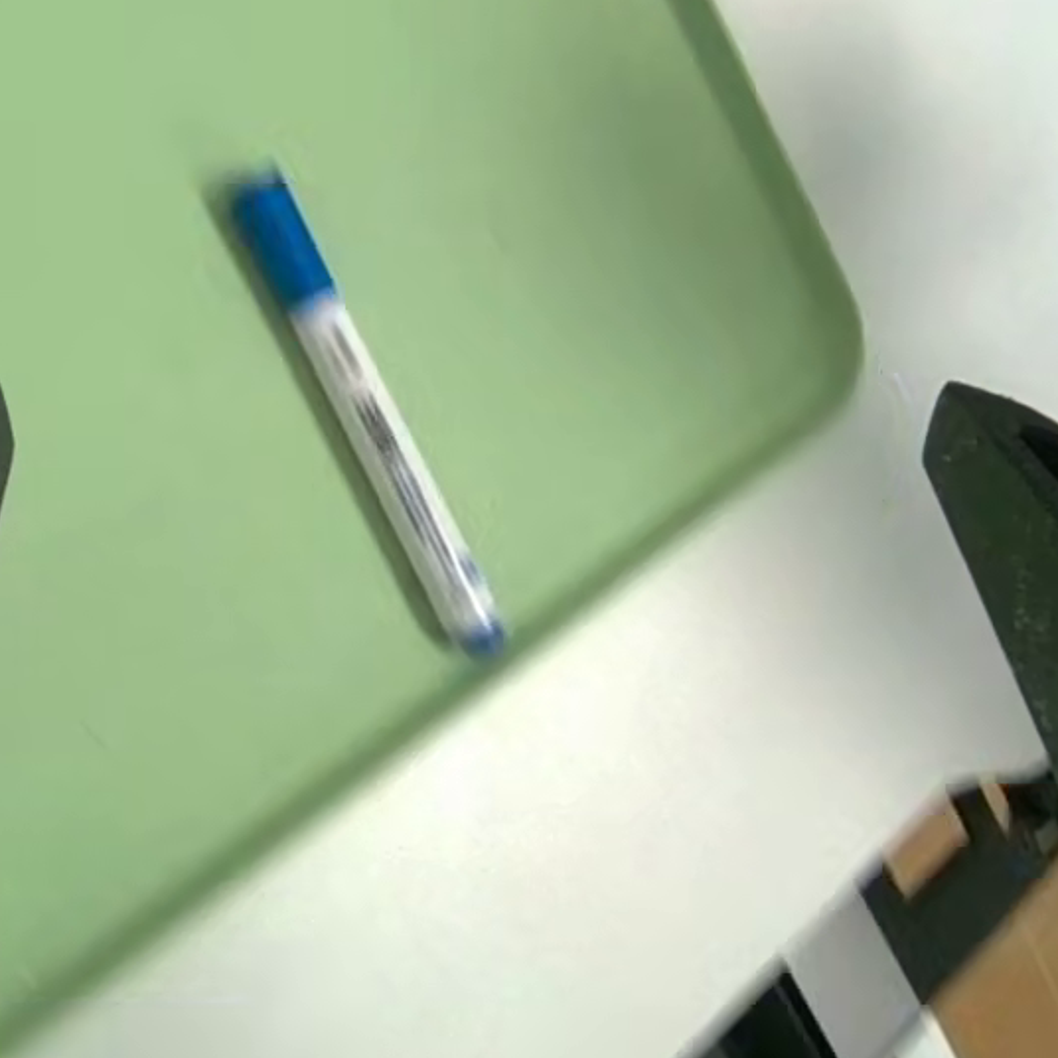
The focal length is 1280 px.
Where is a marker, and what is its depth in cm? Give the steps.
Location: (364, 411)
Endpoints: (244, 176), (484, 654)
Size in the image = √((484 − 244)² + (654 − 176)²) = 535 px
Physical size ≈ 14.6 cm
Distance from the camera = focal length × physical size ÷ size in the image = 1280 × 14.6 ÷ 535 = 34.9 cm
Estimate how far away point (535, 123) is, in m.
0.396
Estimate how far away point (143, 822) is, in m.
0.324
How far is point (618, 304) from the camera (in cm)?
40.4
